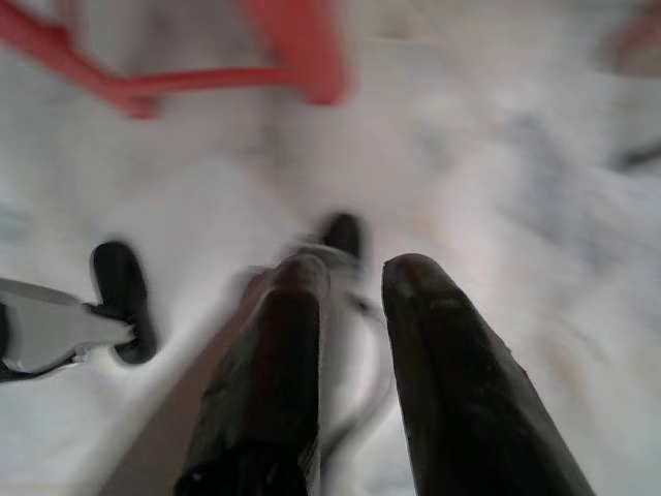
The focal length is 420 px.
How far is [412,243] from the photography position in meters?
0.630

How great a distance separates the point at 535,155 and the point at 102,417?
32.00 inches

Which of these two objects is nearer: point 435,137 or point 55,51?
point 55,51

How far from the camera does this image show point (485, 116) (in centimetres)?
59.9

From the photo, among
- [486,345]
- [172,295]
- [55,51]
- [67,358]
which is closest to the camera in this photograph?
[486,345]

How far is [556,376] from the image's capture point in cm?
66.9

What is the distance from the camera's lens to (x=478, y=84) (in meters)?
0.593

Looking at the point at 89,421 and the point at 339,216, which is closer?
the point at 339,216

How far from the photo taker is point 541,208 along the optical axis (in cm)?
61.9

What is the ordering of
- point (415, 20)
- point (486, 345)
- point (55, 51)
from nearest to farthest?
1. point (486, 345)
2. point (55, 51)
3. point (415, 20)

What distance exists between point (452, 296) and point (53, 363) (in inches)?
19.60

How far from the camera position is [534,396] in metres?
0.063

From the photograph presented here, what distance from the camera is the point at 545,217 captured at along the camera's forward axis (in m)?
0.621

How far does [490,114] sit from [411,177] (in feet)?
0.473

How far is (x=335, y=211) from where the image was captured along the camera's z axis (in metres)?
0.625

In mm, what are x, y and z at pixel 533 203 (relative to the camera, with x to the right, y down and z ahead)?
(305, -64, 618)

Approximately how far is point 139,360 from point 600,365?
742 millimetres

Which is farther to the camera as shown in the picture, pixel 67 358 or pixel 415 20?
pixel 415 20

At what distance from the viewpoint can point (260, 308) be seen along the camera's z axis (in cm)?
7.2

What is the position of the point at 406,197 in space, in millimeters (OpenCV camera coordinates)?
(114, -71, 619)

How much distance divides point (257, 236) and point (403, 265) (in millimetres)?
557

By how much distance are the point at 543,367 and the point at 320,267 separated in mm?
688

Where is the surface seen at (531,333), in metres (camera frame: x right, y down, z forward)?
(0.319, 0.139, 0.654)
